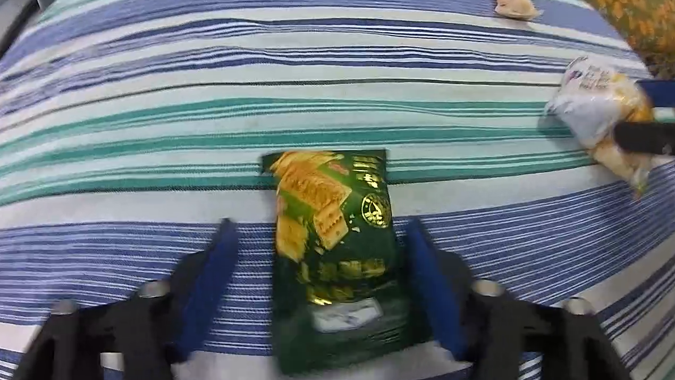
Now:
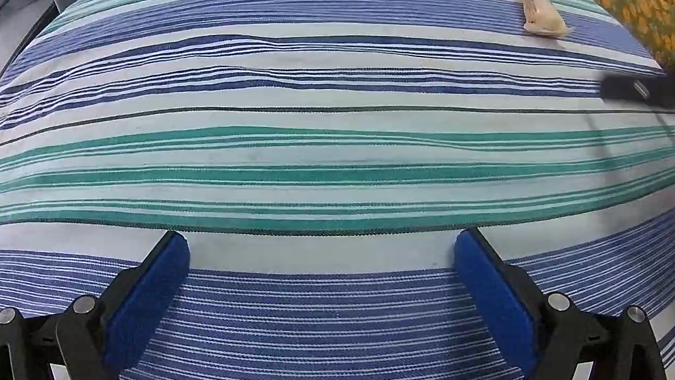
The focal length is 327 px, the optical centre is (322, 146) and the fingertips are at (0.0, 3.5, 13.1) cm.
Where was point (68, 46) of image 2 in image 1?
[65, 34]
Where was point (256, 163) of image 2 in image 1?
[257, 129]
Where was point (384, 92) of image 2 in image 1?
[367, 67]
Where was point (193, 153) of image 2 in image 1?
[199, 122]
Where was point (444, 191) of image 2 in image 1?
[422, 150]
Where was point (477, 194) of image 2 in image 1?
[452, 152]
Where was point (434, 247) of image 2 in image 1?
[416, 197]
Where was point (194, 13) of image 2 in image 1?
out of view
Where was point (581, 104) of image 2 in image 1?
[546, 78]
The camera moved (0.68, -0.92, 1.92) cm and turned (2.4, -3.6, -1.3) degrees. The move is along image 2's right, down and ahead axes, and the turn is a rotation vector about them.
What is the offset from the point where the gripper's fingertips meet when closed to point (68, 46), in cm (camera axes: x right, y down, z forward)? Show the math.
In image 1: (65, 34)
Lens distortion: significant, but it mostly cancels in the depth
Corrected for the turn = (65, 34) rotated by (-2.4, 3.6, 1.3) degrees = (102, 48)
Parallax in x = 102 - 68 = 34 px
Pixels from centre = 102 - 322 = -220 px
Depth = (focal length * move right - pixels from centre * move ahead) / parallax = (327 * 0.68 - (-220) * 1.92) / 34 = (222.36 - (-422.4)) / 34 = 644.76 / 34 = 19.0 cm
Right of the camera: about -20.0 cm
Down from the camera: about -7.8 cm
From the fingertips = (right, down, depth) - fingertips = (-20.0, -7.8, 19.0) - (0.0, 3.5, 13.1) = (-20.0, -11.3, 5.9) cm
Would closing now pinch that exact spot? no
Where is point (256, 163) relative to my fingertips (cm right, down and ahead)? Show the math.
In image 1: (257, 129)
Lens distortion: small
Corrected for the turn = (257, 129) rotated by (-2.4, 3.6, 1.3) degrees = (278, 142)
Parallax in x = 278 - 256 = 22 px
Pixels from centre = 278 - 322 = -44 px
Depth = (focal length * move right - pixels from centre * move ahead) / parallax = (327 * 0.68 - (-44) * 1.92) / 22 = (222.36 - (-84.48)) / 22 = 306.84 / 22 = 13.9 cm
Right of the camera = (x - centre x) * depth / focal length = (256 - 322) * 13.9 / 327 = -2.8 cm
Down from the camera = (y - centre y) * depth / focal length = (163 - 146) * 13.9 / 327 = 0.7 cm
From the fingertips = (right, down, depth) - fingertips = (-2.8, 0.7, 13.9) - (0.0, 3.5, 13.1) = (-2.8, -2.8, 0.8) cm
Would closing now pinch that exact spot? no
